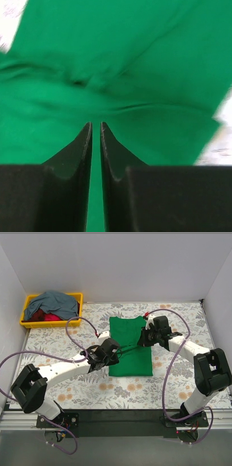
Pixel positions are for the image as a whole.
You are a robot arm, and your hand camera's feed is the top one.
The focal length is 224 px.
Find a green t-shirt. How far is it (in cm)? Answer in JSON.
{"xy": [143, 45], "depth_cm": 20.8}
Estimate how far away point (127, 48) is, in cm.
21.3
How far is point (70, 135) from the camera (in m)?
0.238
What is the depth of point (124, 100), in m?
0.216
